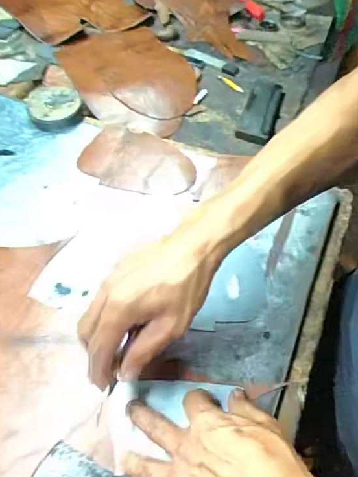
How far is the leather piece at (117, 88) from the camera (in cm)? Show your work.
Edges: (66, 75), (197, 75)
True size ~ 22.6 cm
Size in pixels = 197 - 66 = 131 px
Focal length ~ 400 px
Depth = focal length * true size / size in pixels = 400 * 22.6 / 131 = 69.0 cm
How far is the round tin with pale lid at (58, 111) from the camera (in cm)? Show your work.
Edges: (26, 108), (84, 108)
True size ~ 8.5 cm
Size in pixels = 84 - 26 = 58 px
Depth = focal length * true size / size in pixels = 400 * 8.5 / 58 = 58.6 cm
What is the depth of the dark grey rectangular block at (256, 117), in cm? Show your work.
Edges: (269, 82), (251, 143)
True size ~ 10.4 cm
Size in pixels = sqrt((269 - 251)**2 + (143 - 82)**2) = 64 px
Depth = focal length * true size / size in pixels = 400 * 10.4 / 64 = 65.0 cm
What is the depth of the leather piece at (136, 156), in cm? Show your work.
Edges: (83, 148), (195, 180)
True size ~ 15.9 cm
Size in pixels = sqrt((195 - 83)**2 + (180 - 148)**2) = 116 px
Depth = focal length * true size / size in pixels = 400 * 15.9 / 116 = 54.8 cm
